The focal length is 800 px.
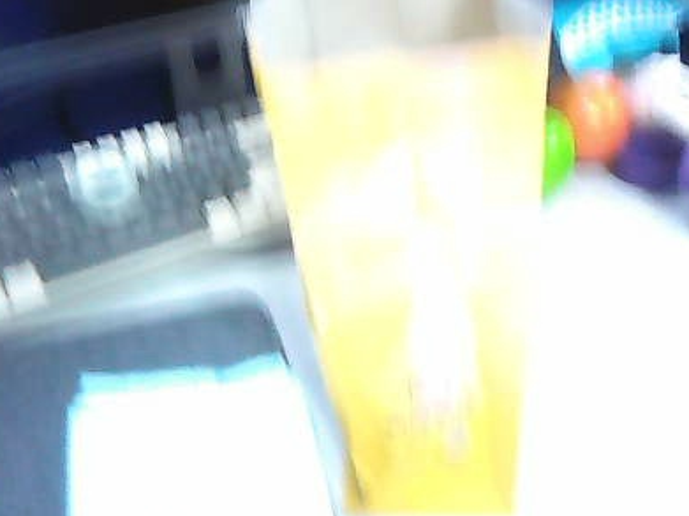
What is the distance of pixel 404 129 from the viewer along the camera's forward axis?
0.294 meters

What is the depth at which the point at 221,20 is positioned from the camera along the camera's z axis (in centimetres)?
54.9

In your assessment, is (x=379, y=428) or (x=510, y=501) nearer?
(x=379, y=428)

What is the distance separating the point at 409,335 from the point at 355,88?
120mm

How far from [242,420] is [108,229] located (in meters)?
0.239

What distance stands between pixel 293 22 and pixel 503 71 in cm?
12.9

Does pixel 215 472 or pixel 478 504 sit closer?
pixel 215 472

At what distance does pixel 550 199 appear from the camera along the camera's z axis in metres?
0.670

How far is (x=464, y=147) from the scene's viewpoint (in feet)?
0.977

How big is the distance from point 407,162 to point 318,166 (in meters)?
0.035

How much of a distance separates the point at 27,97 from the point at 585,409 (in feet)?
1.575

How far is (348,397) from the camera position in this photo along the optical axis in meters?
0.381

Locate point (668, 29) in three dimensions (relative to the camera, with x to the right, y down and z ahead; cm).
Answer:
(31.4, -22.2, 76.6)

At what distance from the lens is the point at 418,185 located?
309 millimetres

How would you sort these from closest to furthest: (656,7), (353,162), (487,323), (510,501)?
(353,162) → (487,323) → (510,501) → (656,7)

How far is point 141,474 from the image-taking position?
389 millimetres

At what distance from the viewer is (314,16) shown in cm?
39.6

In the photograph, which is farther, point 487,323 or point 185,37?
point 185,37

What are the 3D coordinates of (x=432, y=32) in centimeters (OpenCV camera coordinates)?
(4.6, -11.7, 40.8)

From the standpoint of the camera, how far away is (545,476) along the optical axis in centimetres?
46.0

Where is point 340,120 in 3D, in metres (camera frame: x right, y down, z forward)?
(-0.001, -0.050, 0.288)

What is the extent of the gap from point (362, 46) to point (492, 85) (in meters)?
0.148

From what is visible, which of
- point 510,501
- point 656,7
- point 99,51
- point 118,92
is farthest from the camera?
point 656,7
